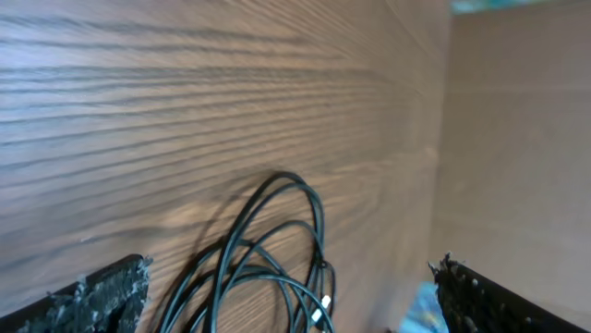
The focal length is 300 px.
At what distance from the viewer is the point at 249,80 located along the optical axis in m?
0.20

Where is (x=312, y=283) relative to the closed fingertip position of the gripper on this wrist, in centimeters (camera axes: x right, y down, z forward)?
(1.7, 8.4, 20.9)

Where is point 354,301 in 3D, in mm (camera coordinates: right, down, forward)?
(80, 187, 418)

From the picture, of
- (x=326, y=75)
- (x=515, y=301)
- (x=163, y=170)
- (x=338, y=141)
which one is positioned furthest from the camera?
(x=338, y=141)

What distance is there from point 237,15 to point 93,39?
9.0cm

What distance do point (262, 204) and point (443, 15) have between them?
71.3 centimetres

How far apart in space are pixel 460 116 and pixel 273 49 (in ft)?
2.66

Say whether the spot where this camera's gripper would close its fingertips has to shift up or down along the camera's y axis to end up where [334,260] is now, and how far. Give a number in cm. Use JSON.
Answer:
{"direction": "down", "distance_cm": 7.4}

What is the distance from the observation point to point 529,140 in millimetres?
778

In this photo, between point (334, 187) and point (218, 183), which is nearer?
point (218, 183)

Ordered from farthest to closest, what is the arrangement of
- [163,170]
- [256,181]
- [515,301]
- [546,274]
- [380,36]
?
[546,274], [380,36], [256,181], [163,170], [515,301]

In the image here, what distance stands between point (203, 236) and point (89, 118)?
91mm

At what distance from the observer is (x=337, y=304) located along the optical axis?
37.2 centimetres

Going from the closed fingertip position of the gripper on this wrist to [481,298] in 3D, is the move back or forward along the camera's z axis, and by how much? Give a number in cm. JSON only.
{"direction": "back", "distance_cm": 2.1}

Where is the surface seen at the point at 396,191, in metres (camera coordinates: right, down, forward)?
(0.177, 0.042, 0.530)

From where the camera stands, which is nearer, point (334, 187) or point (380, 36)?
point (334, 187)

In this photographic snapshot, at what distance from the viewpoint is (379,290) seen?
51.7 cm

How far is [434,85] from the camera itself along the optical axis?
69.7 centimetres

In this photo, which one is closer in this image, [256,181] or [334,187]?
[256,181]

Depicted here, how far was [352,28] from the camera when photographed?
0.32 metres

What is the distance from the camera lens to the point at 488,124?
824 mm

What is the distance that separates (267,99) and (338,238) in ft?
0.65

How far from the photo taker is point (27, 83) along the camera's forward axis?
0.11 meters

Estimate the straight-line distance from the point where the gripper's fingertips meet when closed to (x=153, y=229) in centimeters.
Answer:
9.6

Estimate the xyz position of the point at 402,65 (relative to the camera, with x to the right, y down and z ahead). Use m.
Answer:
(0.167, -0.161, 0.474)

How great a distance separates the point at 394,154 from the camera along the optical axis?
0.49 m

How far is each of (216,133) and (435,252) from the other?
0.94 metres
